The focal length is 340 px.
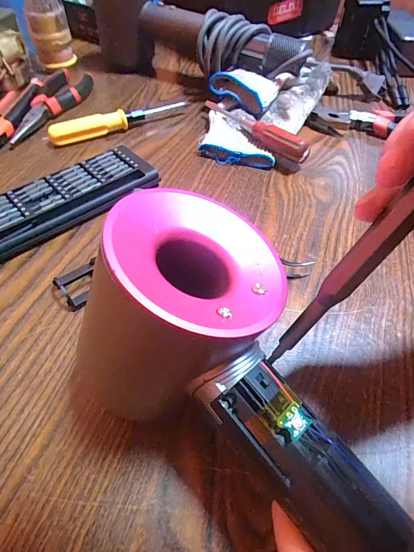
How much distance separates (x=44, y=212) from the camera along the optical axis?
10.73 inches

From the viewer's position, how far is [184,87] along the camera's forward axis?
0.452 meters

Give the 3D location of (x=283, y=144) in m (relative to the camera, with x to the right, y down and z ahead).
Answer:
(0.076, -0.131, 0.334)

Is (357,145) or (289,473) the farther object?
(357,145)

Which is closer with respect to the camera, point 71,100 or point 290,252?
point 290,252

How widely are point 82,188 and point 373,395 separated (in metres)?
0.275

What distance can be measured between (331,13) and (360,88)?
22.5 centimetres

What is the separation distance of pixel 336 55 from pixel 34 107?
0.477 metres

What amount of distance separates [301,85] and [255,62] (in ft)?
0.210

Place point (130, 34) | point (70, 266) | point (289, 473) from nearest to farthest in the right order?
point (289, 473) < point (70, 266) < point (130, 34)

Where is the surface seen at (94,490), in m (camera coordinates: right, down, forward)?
(-0.057, 0.108, 0.170)

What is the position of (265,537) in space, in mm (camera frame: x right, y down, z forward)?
(28, 125, 161)

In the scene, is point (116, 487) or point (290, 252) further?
point (290, 252)

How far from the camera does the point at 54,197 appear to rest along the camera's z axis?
11.13 inches

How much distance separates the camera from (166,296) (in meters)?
0.117

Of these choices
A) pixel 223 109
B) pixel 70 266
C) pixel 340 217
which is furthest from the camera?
pixel 223 109

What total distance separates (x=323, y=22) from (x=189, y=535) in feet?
2.367

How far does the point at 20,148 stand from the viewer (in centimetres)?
34.6

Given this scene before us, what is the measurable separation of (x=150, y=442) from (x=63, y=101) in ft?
1.258

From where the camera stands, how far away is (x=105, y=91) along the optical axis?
0.430m

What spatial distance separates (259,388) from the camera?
13.5 centimetres

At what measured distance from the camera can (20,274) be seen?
250mm

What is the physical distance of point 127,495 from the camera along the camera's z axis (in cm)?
16.9
